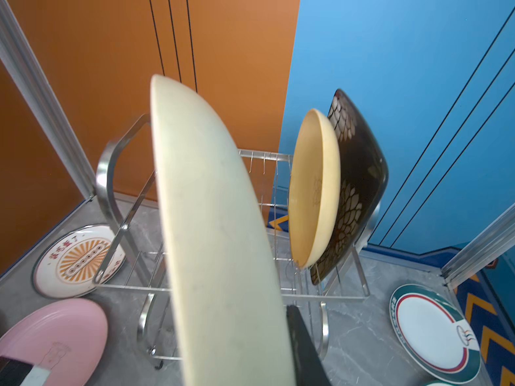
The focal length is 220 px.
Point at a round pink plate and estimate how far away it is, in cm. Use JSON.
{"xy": [58, 339], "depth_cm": 45.5}
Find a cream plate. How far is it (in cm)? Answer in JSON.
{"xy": [434, 332], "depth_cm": 54.4}
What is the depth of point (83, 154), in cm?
69.3
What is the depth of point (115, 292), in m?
0.532
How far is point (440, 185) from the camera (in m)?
0.534
